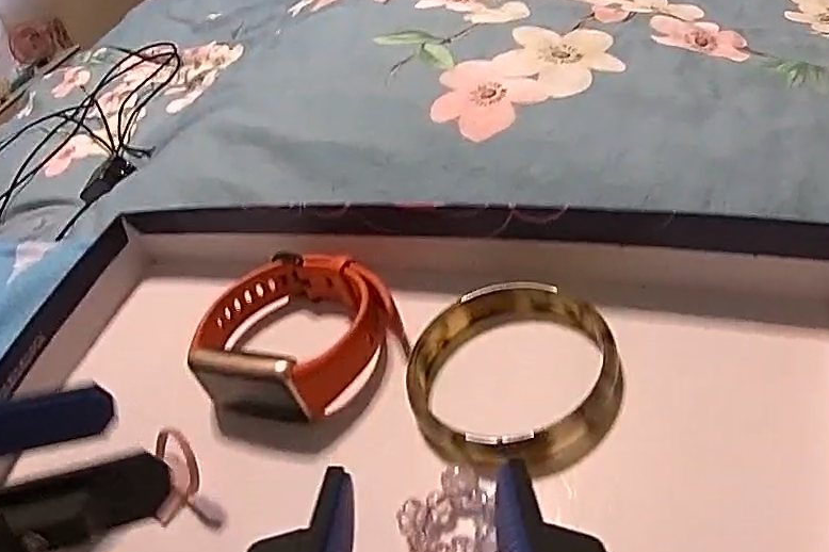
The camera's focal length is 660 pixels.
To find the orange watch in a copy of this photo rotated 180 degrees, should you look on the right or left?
right
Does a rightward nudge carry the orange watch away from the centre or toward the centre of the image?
toward the centre
